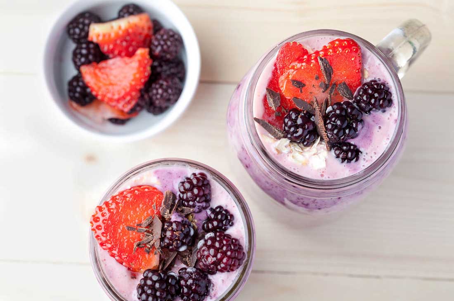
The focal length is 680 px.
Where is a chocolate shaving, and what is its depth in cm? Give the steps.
Pixel: (321, 124)
Edge pixels: (313, 97), (327, 150)
Size in the image = √((327 - 313)² + (150 - 97)²) = 55 px
Actual size ≈ 2.5 cm
Distance = focal length · actual size / size in the image = 680 · 2.5 / 55 = 30.9 cm
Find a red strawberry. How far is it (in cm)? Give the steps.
Pixel: (122, 218)
Edge pixels: (123, 265), (132, 187)
Size in the image = √((132 - 123)² + (265 - 187)²) = 79 px
Actual size ≈ 3.8 cm
Distance = focal length · actual size / size in the image = 680 · 3.8 / 79 = 32.7 cm
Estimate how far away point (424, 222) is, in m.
0.420
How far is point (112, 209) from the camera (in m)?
0.328
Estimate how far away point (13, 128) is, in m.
0.436
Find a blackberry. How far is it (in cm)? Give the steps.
Pixel: (219, 252)
Edge pixels: (197, 251), (245, 254)
Size in the image = √((245 - 197)² + (254 - 251)²) = 48 px
Actual size ≈ 2.3 cm
Distance = focal length · actual size / size in the image = 680 · 2.3 / 48 = 32.6 cm
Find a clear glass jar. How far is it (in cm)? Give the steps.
Pixel: (323, 188)
Edge pixels: (259, 186), (430, 35)
Size in the image = √((430 - 259)² + (186 - 35)²) = 228 px
Actual size ≈ 11.5 cm
Distance = focal length · actual size / size in the image = 680 · 11.5 / 228 = 34.3 cm
